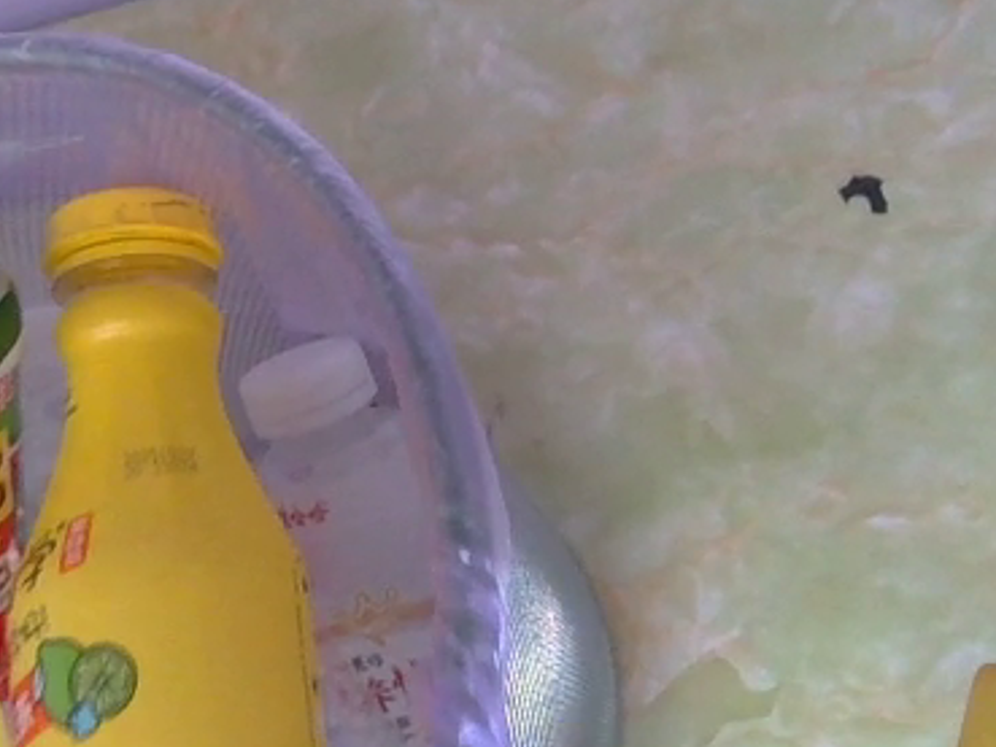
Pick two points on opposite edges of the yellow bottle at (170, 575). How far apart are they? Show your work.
True size ≈ 6.2 cm
Endpoints: (16, 584), (304, 569)
Size in the image = sqrt((304 - 16)^2 + (584 - 569)^2) = 288 px
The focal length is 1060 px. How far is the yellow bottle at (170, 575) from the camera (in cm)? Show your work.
Depth = focal length * true size / size in the image = 1060 * 6.2 / 288 = 22.8 cm
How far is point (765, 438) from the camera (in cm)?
42.7
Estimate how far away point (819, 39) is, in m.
0.487
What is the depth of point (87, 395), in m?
0.246
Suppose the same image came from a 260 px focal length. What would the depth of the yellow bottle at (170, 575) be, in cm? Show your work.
Depth = focal length * true size / size in the image = 260 * 6.2 / 288 = 5.6 cm
